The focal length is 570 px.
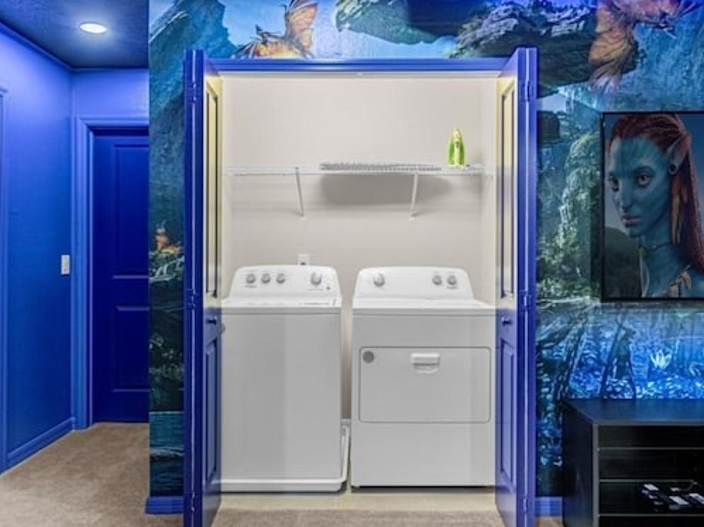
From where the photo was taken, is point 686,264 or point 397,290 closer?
point 686,264

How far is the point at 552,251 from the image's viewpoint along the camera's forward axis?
2.56m

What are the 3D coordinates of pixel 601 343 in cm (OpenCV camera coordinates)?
(113, 36, 256)

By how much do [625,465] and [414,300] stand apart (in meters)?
1.25

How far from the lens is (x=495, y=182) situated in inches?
114

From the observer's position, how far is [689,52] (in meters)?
2.50

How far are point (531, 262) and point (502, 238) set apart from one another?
1.16 feet

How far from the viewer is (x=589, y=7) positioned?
8.26 feet

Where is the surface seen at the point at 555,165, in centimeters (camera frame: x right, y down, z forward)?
(92, -44, 255)

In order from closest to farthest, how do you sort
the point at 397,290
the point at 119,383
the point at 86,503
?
the point at 86,503 < the point at 397,290 < the point at 119,383

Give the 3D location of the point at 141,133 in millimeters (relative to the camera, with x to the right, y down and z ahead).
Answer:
(-1392, -866, 3781)

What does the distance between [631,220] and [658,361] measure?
660 millimetres

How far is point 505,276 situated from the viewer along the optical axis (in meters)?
2.49

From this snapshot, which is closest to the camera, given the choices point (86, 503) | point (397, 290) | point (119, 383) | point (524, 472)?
point (524, 472)

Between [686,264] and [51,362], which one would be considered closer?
[686,264]

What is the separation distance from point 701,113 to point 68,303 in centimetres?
368

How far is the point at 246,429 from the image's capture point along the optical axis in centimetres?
276

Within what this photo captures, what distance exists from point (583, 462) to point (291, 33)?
7.31 feet

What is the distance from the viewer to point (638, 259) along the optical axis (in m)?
2.45

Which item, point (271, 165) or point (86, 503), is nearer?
point (86, 503)

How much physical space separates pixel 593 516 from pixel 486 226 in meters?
1.69

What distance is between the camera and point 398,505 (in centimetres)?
269

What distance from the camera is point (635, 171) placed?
2.43 m
